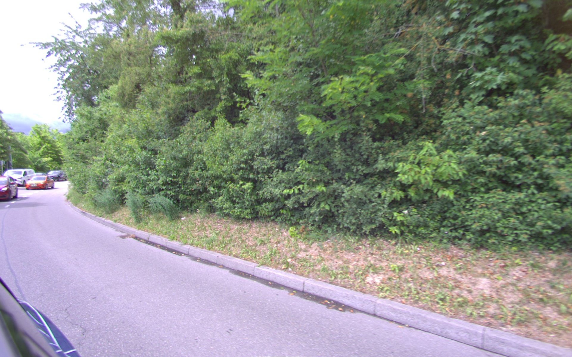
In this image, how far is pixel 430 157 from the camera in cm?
402

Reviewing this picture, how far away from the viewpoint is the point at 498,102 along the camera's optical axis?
12.8 feet

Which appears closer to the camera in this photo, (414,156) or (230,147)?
(414,156)

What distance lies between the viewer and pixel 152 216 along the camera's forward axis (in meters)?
8.97

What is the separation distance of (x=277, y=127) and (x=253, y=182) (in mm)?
1177

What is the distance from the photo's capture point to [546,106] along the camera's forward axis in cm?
336

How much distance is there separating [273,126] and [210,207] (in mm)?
3367

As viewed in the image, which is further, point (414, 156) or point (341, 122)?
point (341, 122)

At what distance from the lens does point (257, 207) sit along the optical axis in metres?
6.21

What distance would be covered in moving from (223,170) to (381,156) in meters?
3.28

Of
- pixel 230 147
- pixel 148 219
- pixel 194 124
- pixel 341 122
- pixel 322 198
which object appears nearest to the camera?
pixel 341 122

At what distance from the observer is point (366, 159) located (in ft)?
14.9

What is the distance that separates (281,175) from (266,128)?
3.16ft

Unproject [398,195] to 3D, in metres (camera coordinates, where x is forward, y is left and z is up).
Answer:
(4.11, -1.61, -0.25)

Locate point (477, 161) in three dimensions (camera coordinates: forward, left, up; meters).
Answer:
(3.95, -2.60, 0.20)

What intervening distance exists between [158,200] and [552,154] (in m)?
7.73

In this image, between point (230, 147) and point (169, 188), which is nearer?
point (230, 147)

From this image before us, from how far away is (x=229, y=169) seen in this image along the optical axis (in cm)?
618

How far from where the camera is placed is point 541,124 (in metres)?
3.35

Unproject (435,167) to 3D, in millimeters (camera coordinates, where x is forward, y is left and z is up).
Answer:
(3562, -1838, 121)

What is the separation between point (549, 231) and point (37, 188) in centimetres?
3985

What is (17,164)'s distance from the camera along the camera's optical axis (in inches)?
1727

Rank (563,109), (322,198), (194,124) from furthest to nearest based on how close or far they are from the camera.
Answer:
(194,124), (322,198), (563,109)
